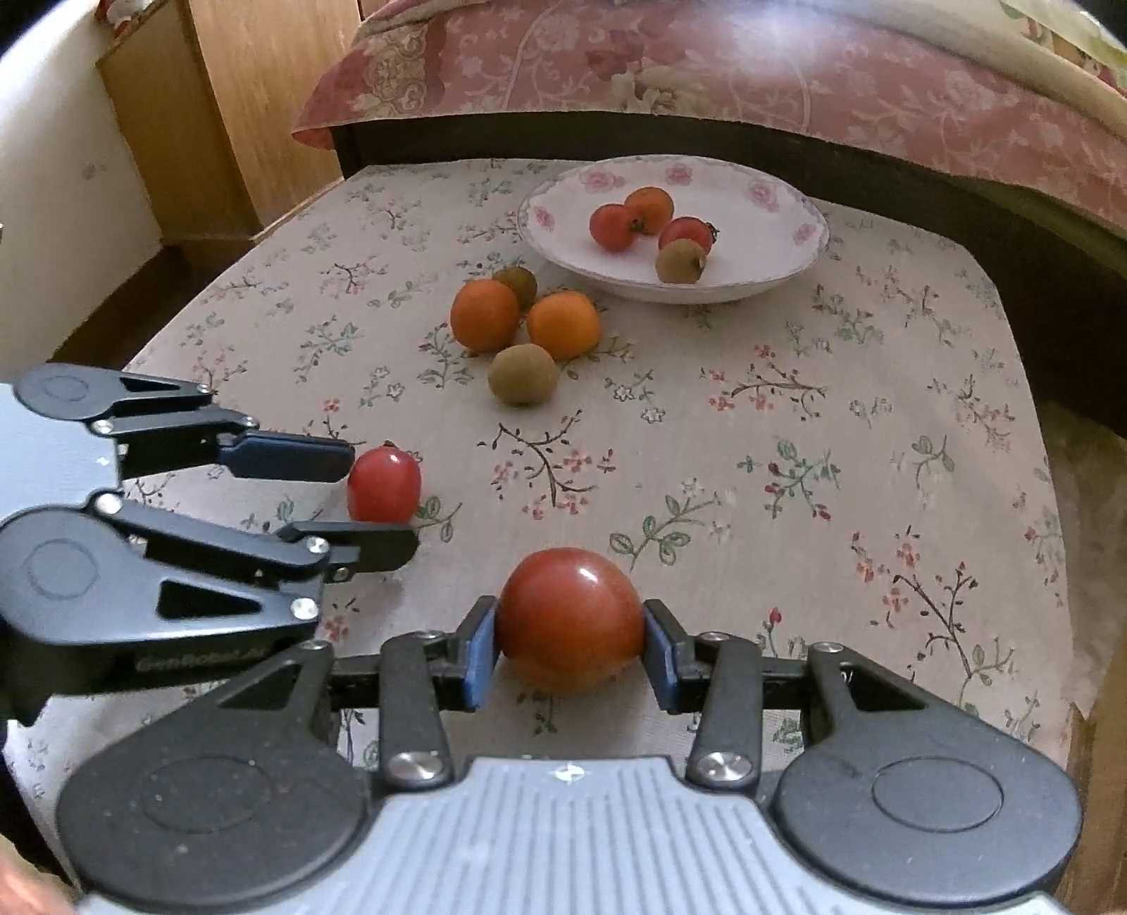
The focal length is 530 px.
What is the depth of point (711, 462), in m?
0.21
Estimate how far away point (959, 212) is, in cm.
27.6
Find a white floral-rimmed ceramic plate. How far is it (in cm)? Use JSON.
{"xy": [773, 233], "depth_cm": 28.3}
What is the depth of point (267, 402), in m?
0.25
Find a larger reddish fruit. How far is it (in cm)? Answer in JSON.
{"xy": [569, 614], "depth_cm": 12.6}
